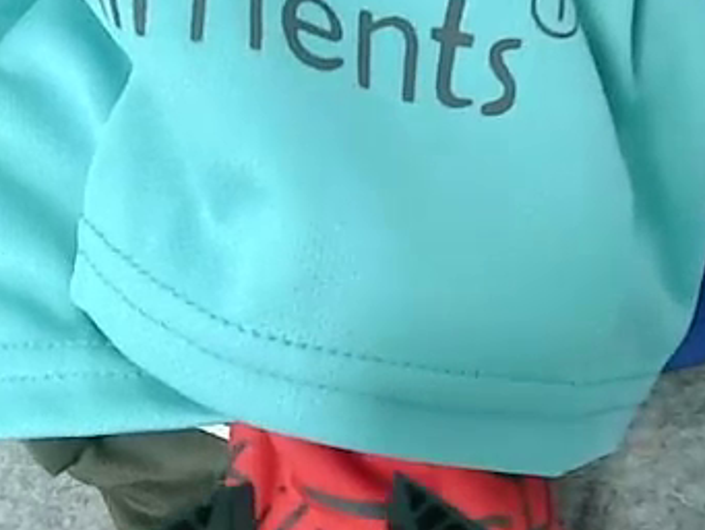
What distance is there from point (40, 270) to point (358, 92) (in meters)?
0.07

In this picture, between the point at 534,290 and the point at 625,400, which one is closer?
the point at 534,290

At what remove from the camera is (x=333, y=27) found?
15.0 centimetres

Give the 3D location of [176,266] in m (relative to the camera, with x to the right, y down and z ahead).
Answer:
(-0.029, 0.000, 0.152)

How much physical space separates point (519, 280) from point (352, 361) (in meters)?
0.03

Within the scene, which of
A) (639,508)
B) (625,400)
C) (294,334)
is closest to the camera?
(294,334)

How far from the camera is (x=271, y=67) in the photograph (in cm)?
14.2

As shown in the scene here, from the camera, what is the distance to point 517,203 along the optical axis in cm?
16.0

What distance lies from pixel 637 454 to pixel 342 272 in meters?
0.11

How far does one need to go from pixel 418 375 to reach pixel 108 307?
55mm

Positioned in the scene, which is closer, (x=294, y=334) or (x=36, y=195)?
(x=294, y=334)

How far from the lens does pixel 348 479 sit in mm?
171

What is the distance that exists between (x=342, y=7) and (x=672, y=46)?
70 mm

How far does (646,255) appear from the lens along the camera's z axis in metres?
0.18

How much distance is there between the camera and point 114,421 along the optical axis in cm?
16.3

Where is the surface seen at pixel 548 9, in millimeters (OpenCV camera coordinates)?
(32, -41, 160)

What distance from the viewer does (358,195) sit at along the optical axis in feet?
0.48

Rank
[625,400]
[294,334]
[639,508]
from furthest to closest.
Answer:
[639,508] → [625,400] → [294,334]

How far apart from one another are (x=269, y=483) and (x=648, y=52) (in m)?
0.11

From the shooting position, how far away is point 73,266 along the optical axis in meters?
0.18

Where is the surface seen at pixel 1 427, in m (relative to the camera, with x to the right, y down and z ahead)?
(-0.065, 0.030, 0.169)

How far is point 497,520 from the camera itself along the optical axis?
0.17m

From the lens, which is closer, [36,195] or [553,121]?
[553,121]
